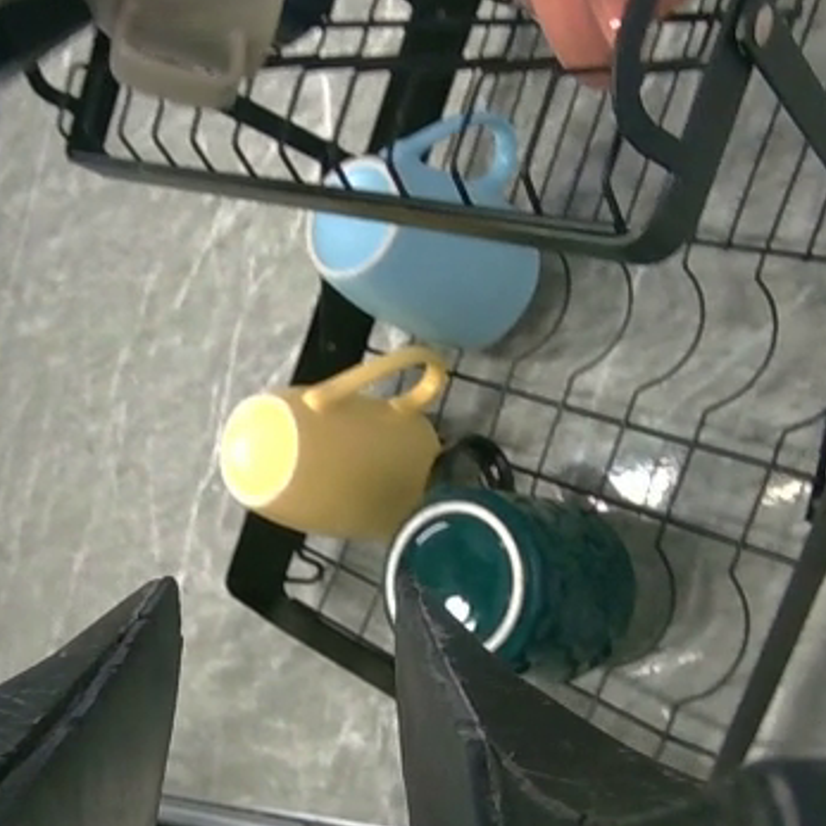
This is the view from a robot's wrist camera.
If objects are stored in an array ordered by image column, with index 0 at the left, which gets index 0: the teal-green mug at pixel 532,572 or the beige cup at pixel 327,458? The beige cup
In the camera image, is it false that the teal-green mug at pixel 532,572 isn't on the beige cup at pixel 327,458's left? No
